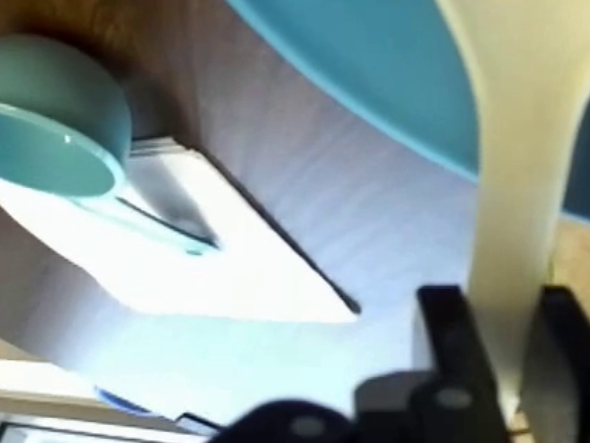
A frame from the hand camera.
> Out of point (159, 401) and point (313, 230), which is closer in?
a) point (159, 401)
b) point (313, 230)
b) point (313, 230)
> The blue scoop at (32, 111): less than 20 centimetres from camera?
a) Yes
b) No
b) No
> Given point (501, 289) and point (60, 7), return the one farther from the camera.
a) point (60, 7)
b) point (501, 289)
a) point (60, 7)
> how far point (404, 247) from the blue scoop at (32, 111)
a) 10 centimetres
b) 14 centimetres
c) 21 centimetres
b) 14 centimetres
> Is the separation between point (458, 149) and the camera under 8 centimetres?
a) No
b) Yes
a) No
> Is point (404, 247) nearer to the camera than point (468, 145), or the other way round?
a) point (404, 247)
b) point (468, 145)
b) point (468, 145)
